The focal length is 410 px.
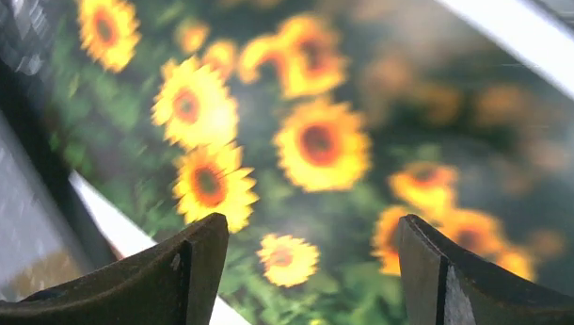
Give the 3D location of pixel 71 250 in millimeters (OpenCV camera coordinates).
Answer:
(-197, 81, 396)

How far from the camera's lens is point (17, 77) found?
0.35 metres

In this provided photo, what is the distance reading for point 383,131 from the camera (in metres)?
0.22

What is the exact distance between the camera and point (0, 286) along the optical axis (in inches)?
19.21

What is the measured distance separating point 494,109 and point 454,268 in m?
0.13

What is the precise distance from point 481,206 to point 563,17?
0.318 feet

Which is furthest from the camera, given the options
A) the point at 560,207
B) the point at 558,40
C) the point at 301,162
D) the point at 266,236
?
the point at 266,236

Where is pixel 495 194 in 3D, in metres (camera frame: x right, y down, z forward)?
(0.108, 0.017, 0.200)

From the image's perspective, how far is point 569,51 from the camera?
0.17 meters

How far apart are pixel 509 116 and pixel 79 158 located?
0.31 meters

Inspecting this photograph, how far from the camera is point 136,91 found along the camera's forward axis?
11.42 inches

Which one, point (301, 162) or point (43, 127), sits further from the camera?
point (43, 127)

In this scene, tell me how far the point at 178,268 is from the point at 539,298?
0.262ft

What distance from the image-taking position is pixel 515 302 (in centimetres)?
6.2

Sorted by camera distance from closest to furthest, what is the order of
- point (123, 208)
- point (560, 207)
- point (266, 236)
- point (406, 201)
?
1. point (560, 207)
2. point (406, 201)
3. point (266, 236)
4. point (123, 208)

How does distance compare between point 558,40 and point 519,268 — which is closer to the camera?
point 558,40

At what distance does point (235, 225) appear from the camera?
0.955ft

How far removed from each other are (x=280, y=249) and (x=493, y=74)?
0.17 m

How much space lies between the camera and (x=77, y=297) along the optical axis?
7.8 cm

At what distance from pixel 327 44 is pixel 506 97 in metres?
0.09

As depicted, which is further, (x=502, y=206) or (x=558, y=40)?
(x=502, y=206)

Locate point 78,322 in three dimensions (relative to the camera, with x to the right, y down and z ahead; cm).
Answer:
(-3.1, 2.4, 6.4)

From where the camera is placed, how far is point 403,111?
209 millimetres
